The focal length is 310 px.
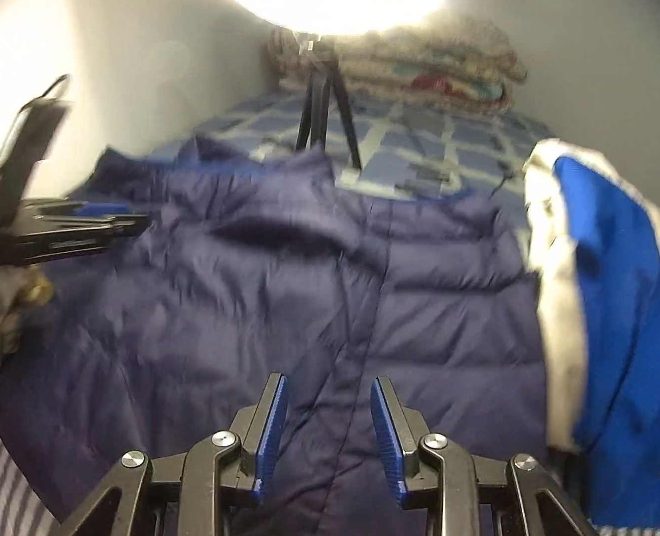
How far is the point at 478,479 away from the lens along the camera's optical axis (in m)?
0.06

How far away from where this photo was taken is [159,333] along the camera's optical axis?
0.19 meters

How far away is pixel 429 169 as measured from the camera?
0.44 metres

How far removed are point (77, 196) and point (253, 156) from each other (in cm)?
28.5

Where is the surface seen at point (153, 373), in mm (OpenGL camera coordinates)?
(-118, -67, -170)

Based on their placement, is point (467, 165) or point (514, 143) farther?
point (514, 143)

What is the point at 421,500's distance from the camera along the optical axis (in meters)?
0.06

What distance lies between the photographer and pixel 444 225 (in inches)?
9.80

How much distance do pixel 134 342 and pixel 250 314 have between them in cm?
9.3

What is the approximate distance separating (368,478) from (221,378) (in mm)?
105

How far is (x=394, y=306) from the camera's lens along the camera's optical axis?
0.21 metres

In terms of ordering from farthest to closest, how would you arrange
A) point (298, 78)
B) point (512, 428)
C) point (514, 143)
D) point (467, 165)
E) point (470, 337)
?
point (298, 78) > point (514, 143) > point (467, 165) > point (470, 337) > point (512, 428)

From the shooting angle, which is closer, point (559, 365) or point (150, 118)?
point (559, 365)

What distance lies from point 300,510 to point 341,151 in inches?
18.35

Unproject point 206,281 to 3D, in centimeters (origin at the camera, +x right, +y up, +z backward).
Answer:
(-9.7, -1.0, -22.7)

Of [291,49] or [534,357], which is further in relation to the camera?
[291,49]

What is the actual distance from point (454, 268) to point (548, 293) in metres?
0.08

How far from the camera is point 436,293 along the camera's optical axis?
212mm

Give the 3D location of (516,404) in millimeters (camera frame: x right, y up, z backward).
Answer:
(105, -73, -135)

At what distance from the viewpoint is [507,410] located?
0.13 m

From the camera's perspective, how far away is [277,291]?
21.6 centimetres

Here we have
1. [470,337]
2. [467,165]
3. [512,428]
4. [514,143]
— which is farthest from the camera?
[514,143]

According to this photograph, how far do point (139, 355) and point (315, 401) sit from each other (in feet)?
0.42
